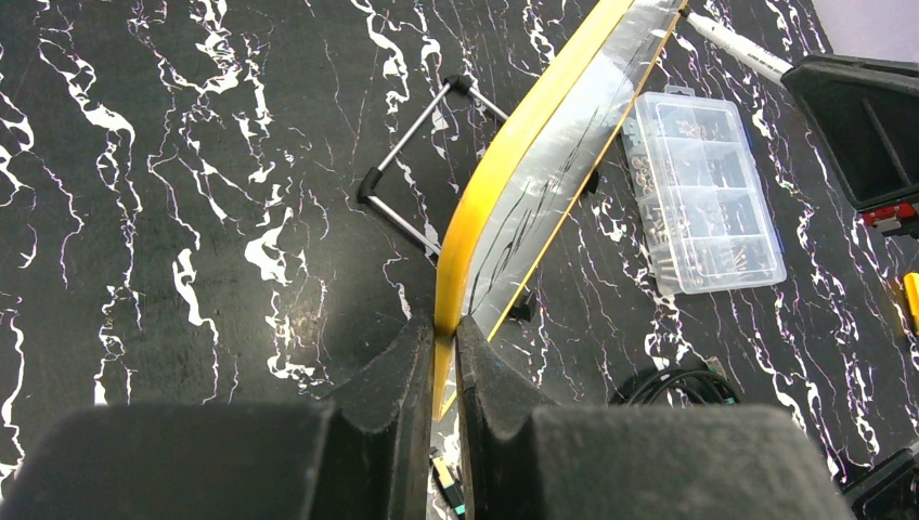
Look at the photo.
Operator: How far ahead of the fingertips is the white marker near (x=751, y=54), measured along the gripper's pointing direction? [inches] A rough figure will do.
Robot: 7
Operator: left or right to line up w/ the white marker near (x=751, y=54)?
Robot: right
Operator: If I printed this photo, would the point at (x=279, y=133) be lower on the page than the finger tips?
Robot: no
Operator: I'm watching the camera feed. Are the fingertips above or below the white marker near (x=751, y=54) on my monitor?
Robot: below
